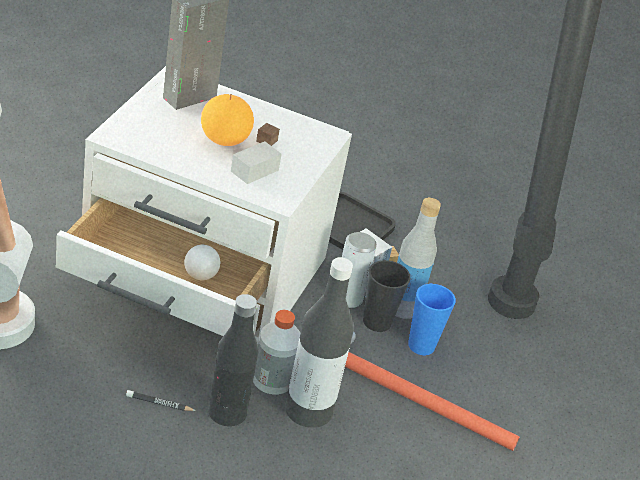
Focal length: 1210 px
Seen from the camera, the pencil at (158,401) lies at a depth of 1.85 m.
Comparing how far the surface at (530,90) and the bottle at (235,366) are from the camera, the nearer is the bottle at (235,366).
Straight-line distance, the bottle at (235,366) to the pencil at (158,401): 0.16 m.
The z-distance from the camera to the surface at (514,137) is 2.61 m.
The surface at (432,401) lies at roughly 1.92 m from the camera.
In camera coordinates, the surface at (77,165) has a depth of 2.29 m.
